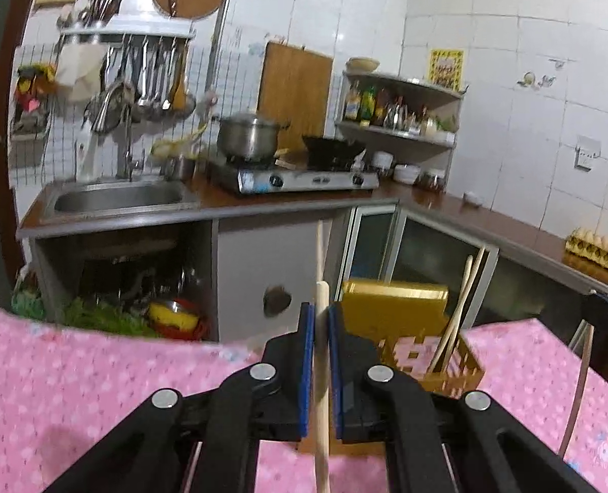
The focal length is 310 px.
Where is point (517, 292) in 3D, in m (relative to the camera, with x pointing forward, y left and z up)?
(1.071, -0.876, -0.199)

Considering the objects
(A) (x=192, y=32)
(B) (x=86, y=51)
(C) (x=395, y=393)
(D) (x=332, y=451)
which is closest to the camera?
(C) (x=395, y=393)

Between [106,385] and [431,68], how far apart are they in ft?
7.277

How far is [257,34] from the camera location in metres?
1.271

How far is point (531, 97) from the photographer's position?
1236mm

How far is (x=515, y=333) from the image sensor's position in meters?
0.476

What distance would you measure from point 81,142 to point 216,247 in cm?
74.1

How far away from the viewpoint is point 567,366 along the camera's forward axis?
0.379 metres

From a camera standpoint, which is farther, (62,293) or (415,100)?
(415,100)

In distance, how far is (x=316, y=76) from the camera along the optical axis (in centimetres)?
153.6

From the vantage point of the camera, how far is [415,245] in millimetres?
1434

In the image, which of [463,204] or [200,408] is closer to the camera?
[200,408]

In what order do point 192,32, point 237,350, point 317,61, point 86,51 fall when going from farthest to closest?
point 317,61, point 192,32, point 86,51, point 237,350

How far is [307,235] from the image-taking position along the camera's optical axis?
1266 millimetres

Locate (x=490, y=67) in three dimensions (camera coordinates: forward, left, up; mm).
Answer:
(1381, -1087, 1053)

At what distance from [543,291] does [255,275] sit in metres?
1.152

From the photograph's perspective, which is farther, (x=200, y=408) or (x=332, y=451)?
(x=332, y=451)

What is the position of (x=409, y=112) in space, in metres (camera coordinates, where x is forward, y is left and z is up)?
(1.691, -0.627, 0.804)

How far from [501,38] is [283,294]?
1888mm

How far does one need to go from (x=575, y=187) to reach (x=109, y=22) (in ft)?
7.528

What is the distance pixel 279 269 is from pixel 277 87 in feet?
2.993

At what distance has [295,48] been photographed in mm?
1396

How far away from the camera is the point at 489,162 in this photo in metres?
1.532
